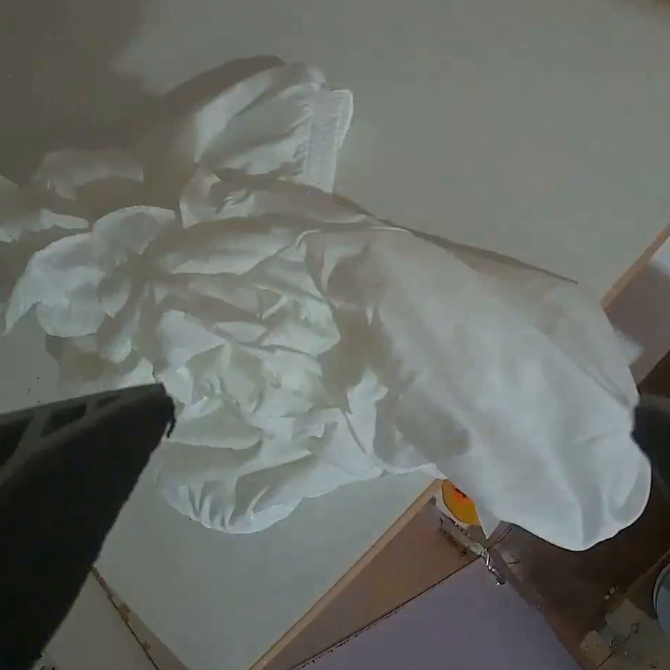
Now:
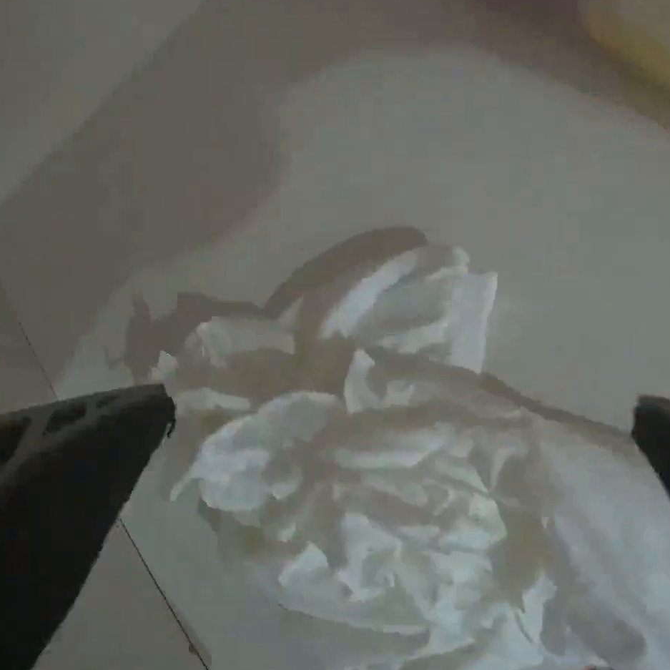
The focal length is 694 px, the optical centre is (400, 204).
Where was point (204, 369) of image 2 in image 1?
[49, 197]
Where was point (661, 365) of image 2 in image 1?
[515, 184]
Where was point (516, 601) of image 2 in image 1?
[344, 403]
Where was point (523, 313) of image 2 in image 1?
[381, 137]
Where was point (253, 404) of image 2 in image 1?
[90, 223]
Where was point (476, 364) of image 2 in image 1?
[327, 184]
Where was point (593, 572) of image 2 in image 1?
[419, 367]
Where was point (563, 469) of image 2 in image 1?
[397, 268]
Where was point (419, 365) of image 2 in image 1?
[266, 182]
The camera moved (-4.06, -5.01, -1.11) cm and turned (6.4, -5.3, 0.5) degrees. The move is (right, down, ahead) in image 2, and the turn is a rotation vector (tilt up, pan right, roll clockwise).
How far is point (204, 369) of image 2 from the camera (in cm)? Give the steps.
In image 1: (49, 197)
Lens distortion: too large to triangulate
Depth ≈ 35.7 cm
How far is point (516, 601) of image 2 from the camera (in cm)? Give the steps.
In image 1: (344, 403)
Lens distortion: too large to triangulate
Depth ≈ 25.4 cm
